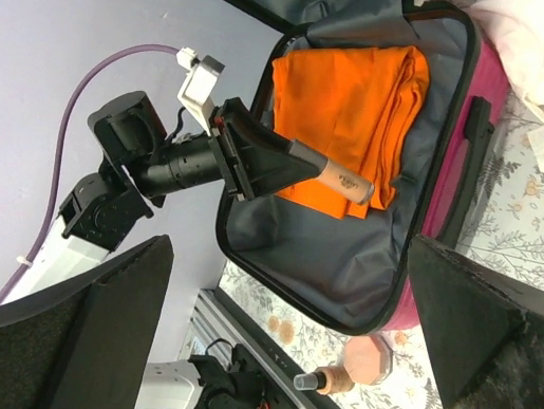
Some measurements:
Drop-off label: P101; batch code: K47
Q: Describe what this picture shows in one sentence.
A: A black robot gripper holds a small tan tube with a dark cap over an open pink suitcase with a grey lining and a folded orange cloth inside.
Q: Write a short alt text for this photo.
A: Robot arm packing a suitcase
Q: Looking at this photo, what's the depth of the small tan bottle located at <332, 178>? No need to be exact.
A: About 48cm.
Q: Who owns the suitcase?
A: The photo can't tell us that.
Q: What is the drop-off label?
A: P101
